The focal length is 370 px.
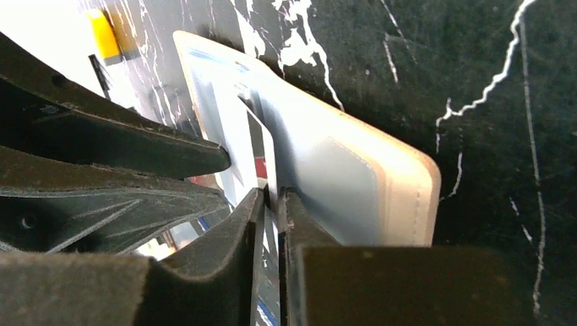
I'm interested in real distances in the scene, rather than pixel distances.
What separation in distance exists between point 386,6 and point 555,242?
0.059m

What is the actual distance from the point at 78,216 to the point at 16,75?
0.062 meters

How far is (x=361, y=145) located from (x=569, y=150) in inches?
1.89

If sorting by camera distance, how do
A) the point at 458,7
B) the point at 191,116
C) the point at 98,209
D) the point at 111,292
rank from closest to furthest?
the point at 111,292
the point at 458,7
the point at 98,209
the point at 191,116

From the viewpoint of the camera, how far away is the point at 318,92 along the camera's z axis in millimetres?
115

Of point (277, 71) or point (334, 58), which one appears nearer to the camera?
point (334, 58)

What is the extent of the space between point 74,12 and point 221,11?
0.587 metres

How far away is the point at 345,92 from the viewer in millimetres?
104

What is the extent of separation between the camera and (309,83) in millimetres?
117

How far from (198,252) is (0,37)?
0.137 metres

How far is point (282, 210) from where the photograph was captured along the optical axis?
0.117m

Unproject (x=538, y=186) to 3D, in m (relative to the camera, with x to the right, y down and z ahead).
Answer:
(0.047, 0.004, 0.068)

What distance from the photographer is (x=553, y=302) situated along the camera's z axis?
0.076m

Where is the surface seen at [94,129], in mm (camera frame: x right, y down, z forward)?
(-86, -15, 161)

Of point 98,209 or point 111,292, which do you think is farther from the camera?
point 98,209

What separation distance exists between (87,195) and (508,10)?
152 mm

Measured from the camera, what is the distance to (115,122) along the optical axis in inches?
6.32

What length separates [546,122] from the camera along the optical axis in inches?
2.44

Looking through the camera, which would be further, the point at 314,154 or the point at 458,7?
the point at 314,154

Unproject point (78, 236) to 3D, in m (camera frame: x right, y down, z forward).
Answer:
(-0.090, 0.031, 0.158)

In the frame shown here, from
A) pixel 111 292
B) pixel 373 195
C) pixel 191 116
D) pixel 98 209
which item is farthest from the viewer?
pixel 191 116

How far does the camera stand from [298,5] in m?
0.105

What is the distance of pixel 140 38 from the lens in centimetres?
29.0
